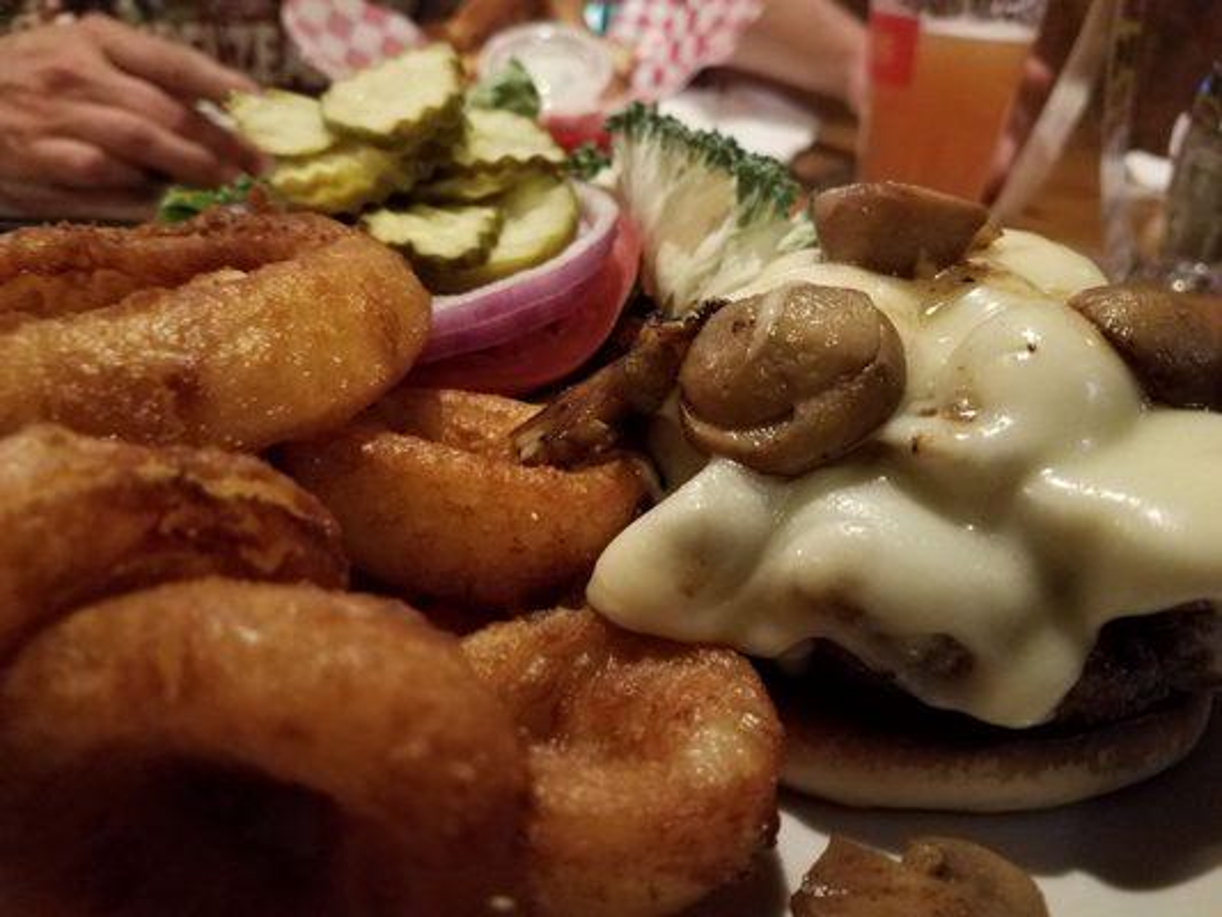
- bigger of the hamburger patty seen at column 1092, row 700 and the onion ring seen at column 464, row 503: The hamburger patty.
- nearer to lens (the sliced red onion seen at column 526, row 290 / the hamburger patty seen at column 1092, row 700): The hamburger patty.
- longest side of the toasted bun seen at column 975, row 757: 89 mm.
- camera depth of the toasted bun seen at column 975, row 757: 411 mm.
